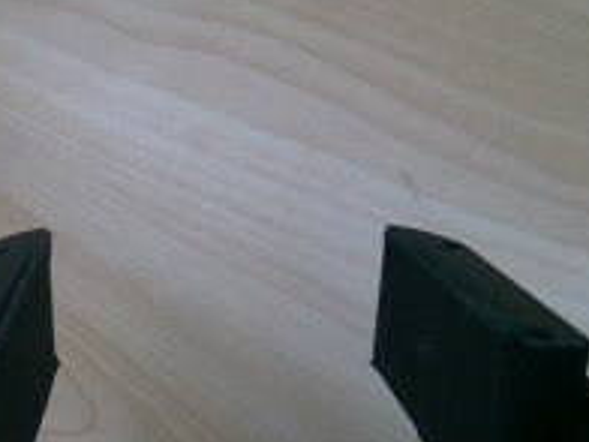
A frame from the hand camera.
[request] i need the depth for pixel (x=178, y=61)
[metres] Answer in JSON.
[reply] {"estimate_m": 0.211}
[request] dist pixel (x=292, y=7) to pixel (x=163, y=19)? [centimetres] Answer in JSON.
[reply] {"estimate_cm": 4.3}
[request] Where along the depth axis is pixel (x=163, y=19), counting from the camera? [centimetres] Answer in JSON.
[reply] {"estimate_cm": 21.9}
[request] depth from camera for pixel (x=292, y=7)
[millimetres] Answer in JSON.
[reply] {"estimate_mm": 223}
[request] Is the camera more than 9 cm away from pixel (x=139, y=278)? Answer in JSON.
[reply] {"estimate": true}
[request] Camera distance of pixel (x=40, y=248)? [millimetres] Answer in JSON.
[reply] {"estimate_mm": 89}
